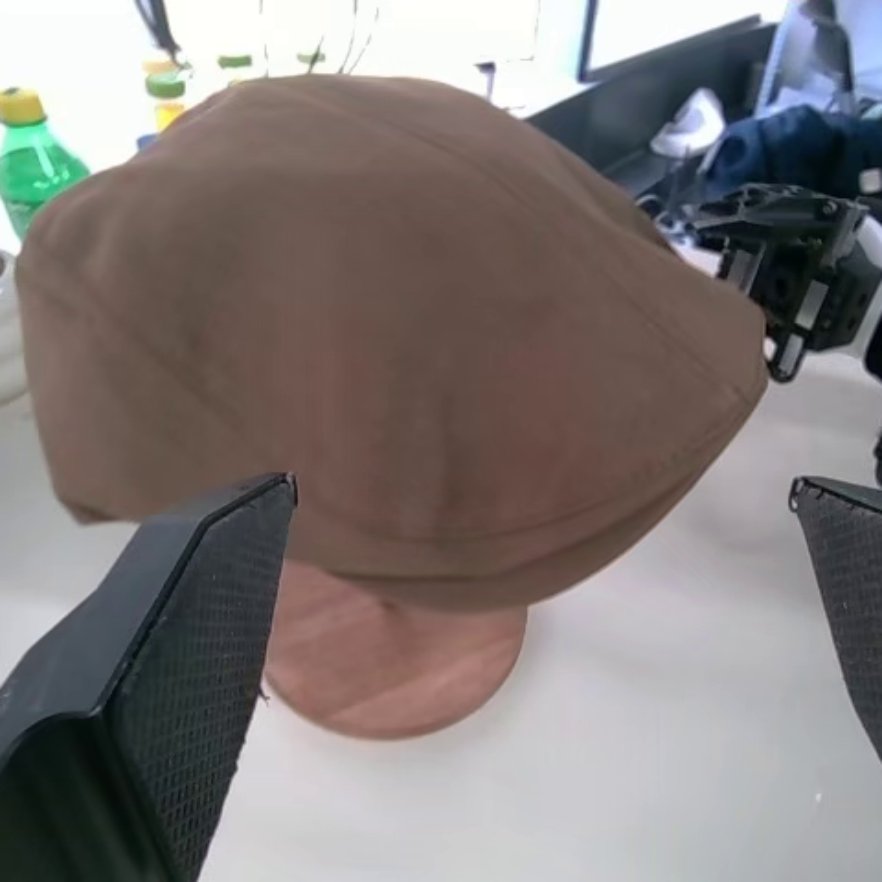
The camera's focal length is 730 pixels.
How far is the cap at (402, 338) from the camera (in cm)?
21.0
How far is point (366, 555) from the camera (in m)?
0.195
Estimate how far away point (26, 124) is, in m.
0.462
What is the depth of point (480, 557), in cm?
19.3
